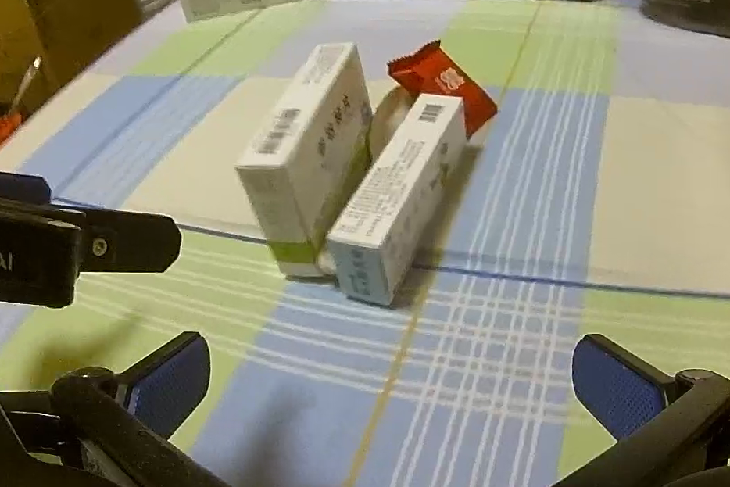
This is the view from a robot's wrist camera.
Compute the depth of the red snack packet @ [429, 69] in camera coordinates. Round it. That's 36 cm.
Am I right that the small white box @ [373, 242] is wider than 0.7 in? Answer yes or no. Yes
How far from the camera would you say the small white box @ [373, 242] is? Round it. Maybe 25 cm.
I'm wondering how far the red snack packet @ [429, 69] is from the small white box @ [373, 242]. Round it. That's roughly 15 cm.
